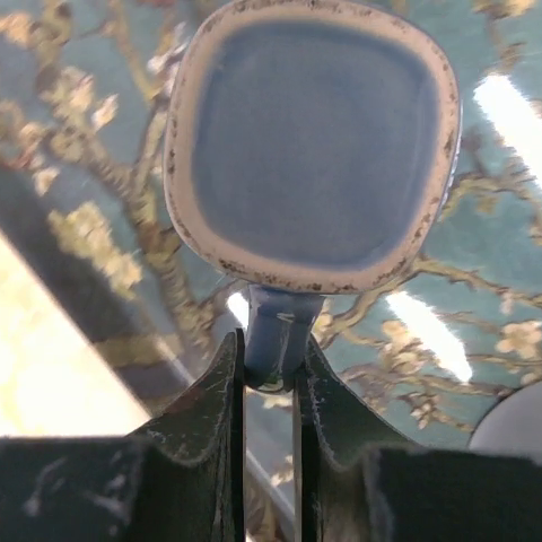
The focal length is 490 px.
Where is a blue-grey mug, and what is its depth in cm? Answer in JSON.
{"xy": [316, 106], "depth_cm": 8.2}
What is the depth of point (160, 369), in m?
0.213
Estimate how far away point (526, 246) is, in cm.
16.2
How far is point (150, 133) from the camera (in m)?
0.174
